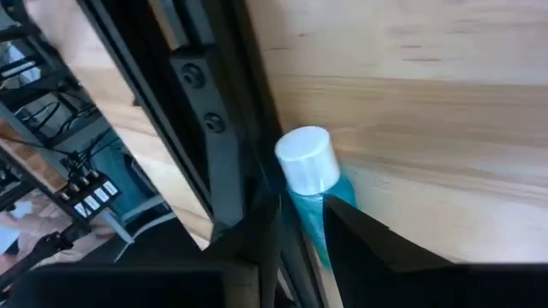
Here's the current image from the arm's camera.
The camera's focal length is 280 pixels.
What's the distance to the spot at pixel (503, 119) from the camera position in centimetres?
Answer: The depth is 7.8 centimetres.
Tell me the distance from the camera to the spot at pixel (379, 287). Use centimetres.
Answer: Its depth is about 6.1 centimetres.
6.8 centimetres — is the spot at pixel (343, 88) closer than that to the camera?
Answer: No.
